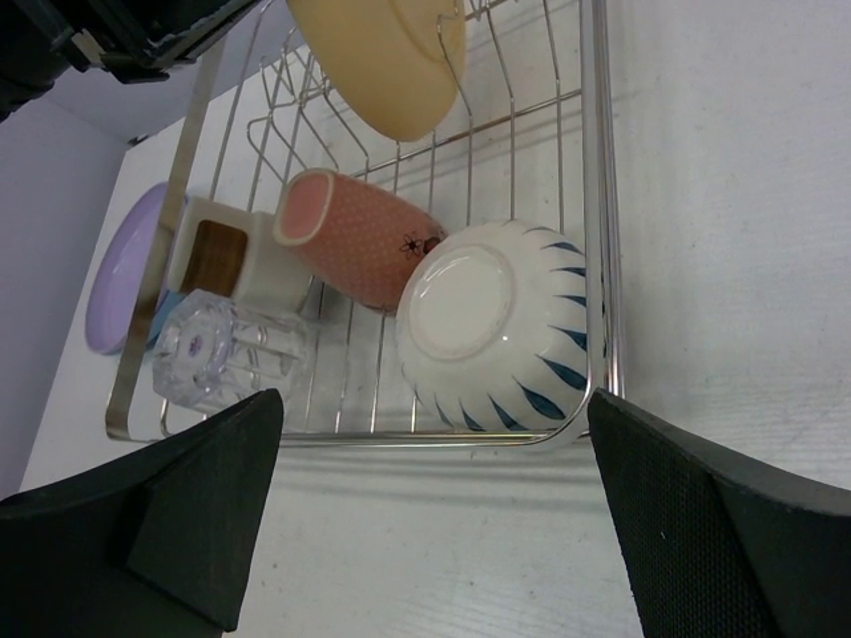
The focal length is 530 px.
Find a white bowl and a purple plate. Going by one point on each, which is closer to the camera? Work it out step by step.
White bowl: pixel (492, 339), depth ≈ 21.8 cm
Purple plate: pixel (111, 299), depth ≈ 60.9 cm
Compare the depths: 21.8 < 60.9
Closer to the camera: white bowl
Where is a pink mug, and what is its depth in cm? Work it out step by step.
Location: (359, 235)
Opposite edges: (321, 278), (380, 189)
Apparent size = √((380 - 321)² + (278 - 189)²) = 107 px
Real size ≈ 5.6 cm
Distance from the camera = focal length × real size / apparent size = 530 × 5.6 / 107 = 27.7 cm
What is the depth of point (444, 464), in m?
0.30
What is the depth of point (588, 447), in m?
0.26
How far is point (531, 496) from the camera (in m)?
0.27
